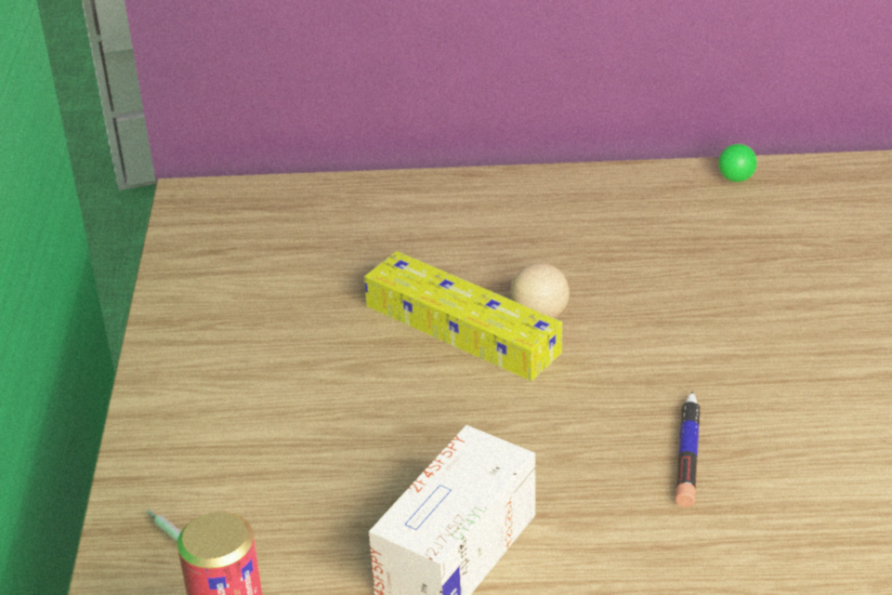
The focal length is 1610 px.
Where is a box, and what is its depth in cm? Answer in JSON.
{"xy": [465, 315], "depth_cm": 146.0}
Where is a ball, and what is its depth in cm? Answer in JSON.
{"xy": [737, 163], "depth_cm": 165.3}
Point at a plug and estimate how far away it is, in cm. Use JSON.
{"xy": [165, 525], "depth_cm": 130.4}
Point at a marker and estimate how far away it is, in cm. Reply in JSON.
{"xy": [688, 453], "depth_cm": 134.0}
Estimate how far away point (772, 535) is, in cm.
128.5
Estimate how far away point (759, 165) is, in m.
1.70
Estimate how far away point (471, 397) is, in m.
1.43
